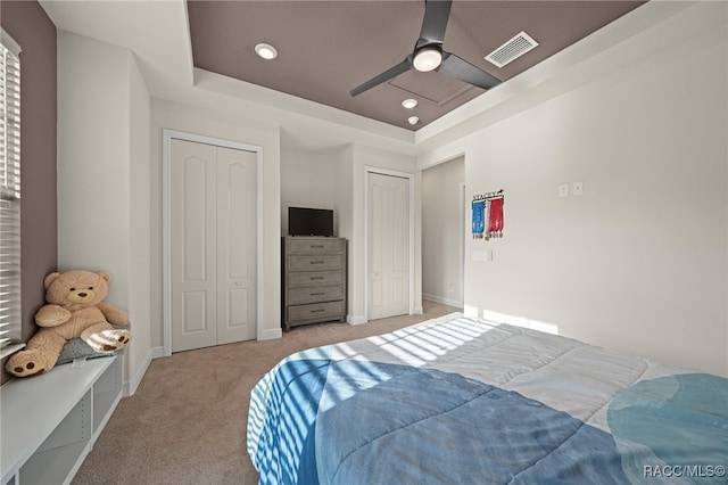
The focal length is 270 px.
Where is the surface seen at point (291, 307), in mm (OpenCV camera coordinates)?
(-962, 871, 3600)

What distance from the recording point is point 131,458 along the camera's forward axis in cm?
145

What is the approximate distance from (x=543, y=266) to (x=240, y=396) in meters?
2.98

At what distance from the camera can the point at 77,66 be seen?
187 centimetres

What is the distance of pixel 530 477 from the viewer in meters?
0.63

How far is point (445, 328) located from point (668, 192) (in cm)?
199

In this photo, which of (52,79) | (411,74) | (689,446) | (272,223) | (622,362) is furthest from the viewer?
(272,223)

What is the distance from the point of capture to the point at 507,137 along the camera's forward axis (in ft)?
10.1

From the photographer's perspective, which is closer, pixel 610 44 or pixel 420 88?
pixel 610 44

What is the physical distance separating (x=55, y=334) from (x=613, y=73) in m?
4.37

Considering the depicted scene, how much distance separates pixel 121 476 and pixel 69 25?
2.75m

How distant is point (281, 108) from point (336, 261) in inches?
80.5

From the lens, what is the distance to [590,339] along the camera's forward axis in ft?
7.76

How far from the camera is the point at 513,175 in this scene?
9.93 feet

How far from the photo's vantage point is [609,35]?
6.49 feet

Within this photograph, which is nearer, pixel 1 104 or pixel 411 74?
pixel 1 104

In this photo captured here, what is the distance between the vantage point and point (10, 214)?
4.47ft

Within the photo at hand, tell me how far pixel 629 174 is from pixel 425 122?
225cm

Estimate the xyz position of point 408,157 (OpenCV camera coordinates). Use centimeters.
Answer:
(74, -140, 446)

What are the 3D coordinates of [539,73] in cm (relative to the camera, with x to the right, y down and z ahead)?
(157, -151, 242)

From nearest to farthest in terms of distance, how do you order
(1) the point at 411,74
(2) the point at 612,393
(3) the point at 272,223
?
(2) the point at 612,393 < (1) the point at 411,74 < (3) the point at 272,223

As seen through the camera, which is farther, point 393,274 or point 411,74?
point 393,274

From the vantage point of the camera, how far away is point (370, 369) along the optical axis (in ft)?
3.76
